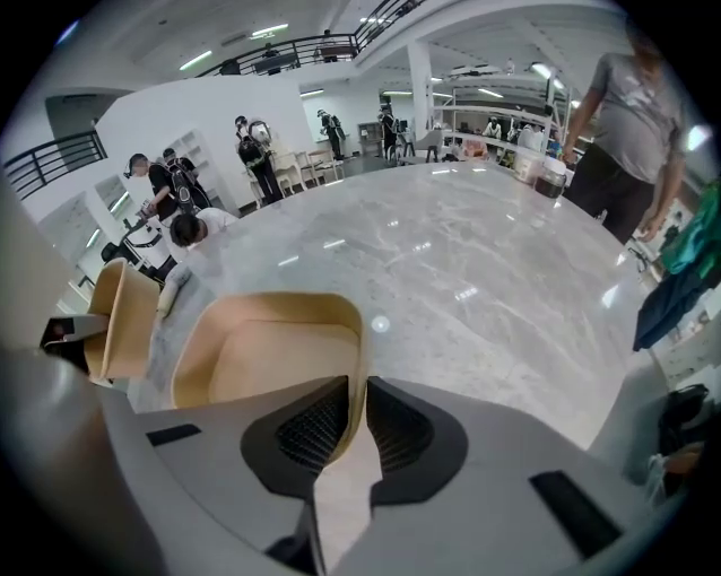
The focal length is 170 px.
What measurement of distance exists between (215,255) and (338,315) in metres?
0.358

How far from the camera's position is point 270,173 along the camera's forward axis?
2.194 meters

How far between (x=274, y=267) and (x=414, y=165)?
0.535m

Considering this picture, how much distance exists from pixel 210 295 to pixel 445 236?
0.371 m

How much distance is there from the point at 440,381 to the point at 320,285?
0.156 m

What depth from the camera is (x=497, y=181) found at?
35.6 centimetres

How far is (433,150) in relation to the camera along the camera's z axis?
1586 mm

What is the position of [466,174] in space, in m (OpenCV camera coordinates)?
(0.299, -0.323, 0.395)

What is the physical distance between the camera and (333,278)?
20.2 centimetres

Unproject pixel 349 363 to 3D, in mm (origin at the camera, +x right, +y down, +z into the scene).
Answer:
(-9, 62, 134)

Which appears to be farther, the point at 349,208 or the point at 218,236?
the point at 218,236

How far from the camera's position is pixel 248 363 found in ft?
0.452

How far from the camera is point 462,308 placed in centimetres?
14.9

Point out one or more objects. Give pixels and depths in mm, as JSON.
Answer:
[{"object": "table", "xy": [496, 270], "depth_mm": 171}]

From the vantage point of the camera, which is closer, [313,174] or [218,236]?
[218,236]

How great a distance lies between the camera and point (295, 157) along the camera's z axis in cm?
233.5

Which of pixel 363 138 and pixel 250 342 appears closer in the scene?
pixel 250 342

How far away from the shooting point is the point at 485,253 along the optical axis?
0.625 feet
